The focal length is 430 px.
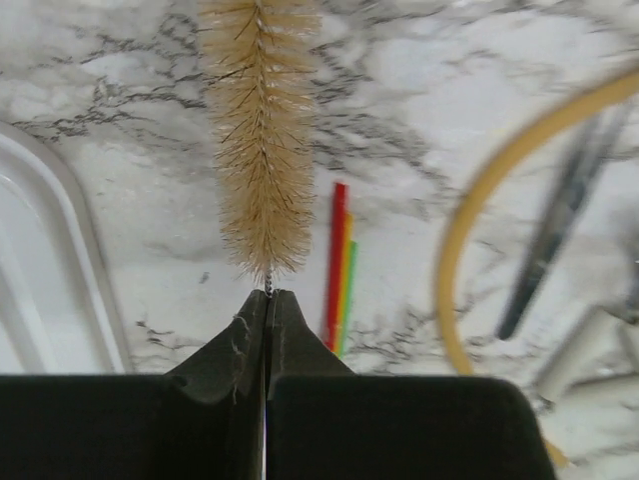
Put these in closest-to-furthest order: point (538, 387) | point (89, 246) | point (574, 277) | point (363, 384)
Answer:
point (363, 384), point (89, 246), point (574, 277), point (538, 387)

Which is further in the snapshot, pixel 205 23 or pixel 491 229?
pixel 491 229

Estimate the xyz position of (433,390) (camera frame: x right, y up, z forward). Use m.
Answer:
(0.009, -0.012, 0.034)

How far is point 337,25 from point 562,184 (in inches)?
4.35

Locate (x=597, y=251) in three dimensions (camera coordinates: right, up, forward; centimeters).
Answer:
(12.4, -0.5, 19.9)

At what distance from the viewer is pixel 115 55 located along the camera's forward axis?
0.132 meters

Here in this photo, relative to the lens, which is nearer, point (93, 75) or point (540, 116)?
point (93, 75)

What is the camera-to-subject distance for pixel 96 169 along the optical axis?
0.483 feet

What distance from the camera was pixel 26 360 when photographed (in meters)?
0.161

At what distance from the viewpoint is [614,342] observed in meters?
0.228

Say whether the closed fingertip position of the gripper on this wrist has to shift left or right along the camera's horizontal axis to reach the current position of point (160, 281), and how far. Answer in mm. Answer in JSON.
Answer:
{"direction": "left", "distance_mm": 49}

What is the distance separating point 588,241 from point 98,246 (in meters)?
0.205

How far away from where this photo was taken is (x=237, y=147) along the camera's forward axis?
0.497 feet

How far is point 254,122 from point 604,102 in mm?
130

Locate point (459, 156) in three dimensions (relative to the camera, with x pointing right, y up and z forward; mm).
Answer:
(53, 32, 167)

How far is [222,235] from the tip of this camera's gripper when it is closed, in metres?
0.036

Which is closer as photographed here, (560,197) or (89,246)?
(89,246)

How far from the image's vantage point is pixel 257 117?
148 mm

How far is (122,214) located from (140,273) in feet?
0.085

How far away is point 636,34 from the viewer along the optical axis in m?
0.156

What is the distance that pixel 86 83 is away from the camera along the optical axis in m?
0.135

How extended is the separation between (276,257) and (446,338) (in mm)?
94

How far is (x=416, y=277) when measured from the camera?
19.0 centimetres

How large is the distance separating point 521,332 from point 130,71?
0.203 meters

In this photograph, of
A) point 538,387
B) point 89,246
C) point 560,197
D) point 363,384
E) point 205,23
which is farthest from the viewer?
point 538,387

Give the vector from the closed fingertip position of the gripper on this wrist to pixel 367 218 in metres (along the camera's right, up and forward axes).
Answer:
(0.035, 0.029, 0.025)

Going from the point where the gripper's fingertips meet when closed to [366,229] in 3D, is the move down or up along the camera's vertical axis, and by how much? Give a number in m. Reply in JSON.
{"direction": "up", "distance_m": 0.025}
